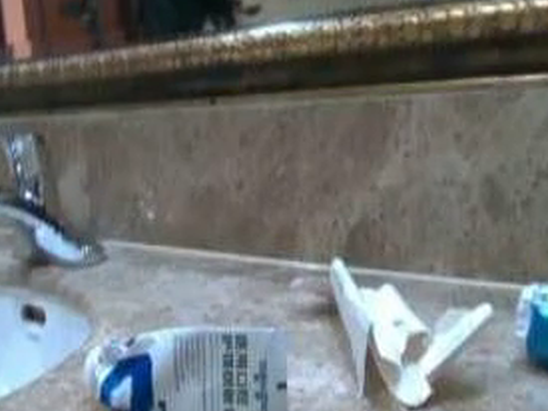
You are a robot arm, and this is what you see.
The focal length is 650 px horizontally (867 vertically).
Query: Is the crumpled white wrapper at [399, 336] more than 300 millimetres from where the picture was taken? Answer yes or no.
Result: Yes.
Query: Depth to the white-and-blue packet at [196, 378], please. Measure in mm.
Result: 380 millimetres.
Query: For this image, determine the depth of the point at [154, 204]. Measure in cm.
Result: 75.4 centimetres.
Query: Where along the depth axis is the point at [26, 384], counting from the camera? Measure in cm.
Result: 47.5 centimetres.
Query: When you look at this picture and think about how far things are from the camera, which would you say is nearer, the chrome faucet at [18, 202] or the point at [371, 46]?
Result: The point at [371, 46].
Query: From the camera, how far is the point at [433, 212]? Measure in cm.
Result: 57.7 centimetres.
